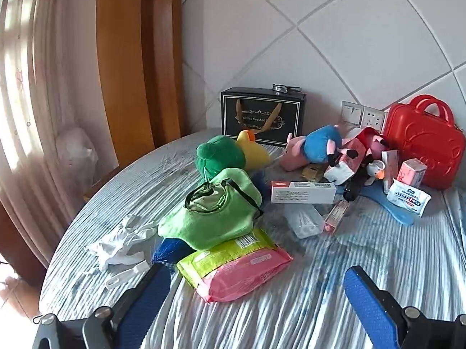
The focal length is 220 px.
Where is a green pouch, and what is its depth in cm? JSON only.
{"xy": [216, 212], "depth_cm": 39.9}
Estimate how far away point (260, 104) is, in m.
0.667
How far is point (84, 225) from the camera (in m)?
0.421
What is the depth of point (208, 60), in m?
0.720
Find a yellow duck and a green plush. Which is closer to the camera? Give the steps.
Yellow duck: pixel (256, 156), depth: about 54.7 cm
Green plush: pixel (219, 154), depth: about 47.7 cm
Comparison: 47.7 < 54.7
Answer: green plush
